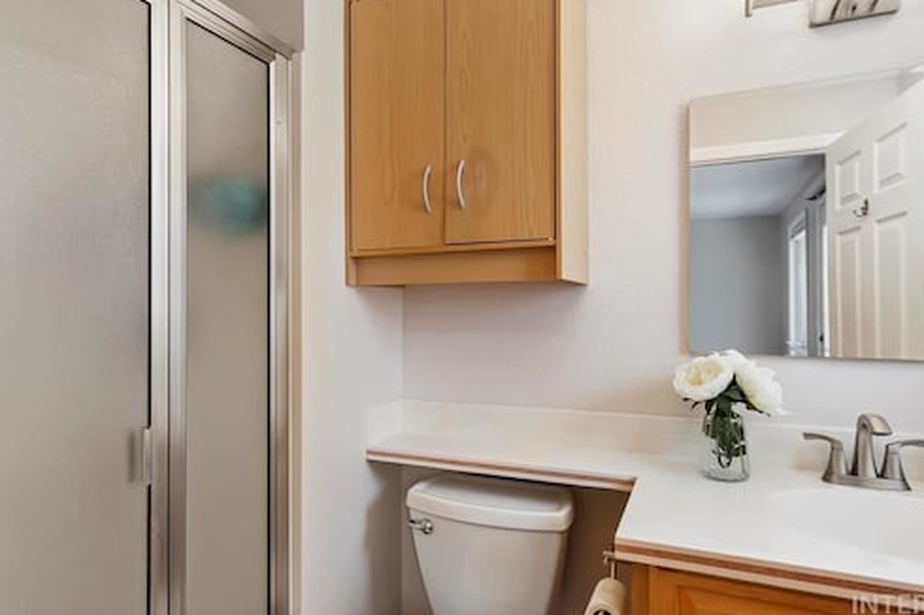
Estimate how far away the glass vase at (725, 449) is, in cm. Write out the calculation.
Opposite edges: (723, 410), (726, 482)
True span ≈ 16.7 cm
Apparent span = √((726 - 723)² + (482 - 410)²) = 72 px
Focal length ≈ 520 px
Depth = focal length × true span / apparent span = 520 × 16.7 / 72 = 120.6 cm
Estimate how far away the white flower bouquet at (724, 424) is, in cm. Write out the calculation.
Opposite edges: (727, 349), (727, 482)
True span ≈ 30.6 cm
Apparent span = 482 - 349 = 133 px
Depth = focal length × true span / apparent span = 520 × 30.6 / 133 = 119.6 cm
